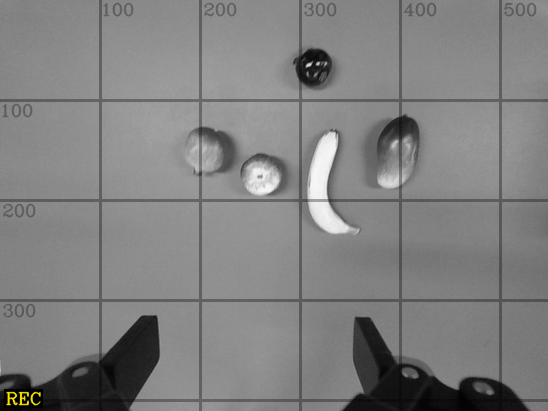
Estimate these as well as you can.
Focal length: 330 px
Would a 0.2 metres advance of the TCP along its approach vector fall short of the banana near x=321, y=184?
Yep.
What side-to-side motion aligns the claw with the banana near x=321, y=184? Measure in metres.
0.088 metres right.
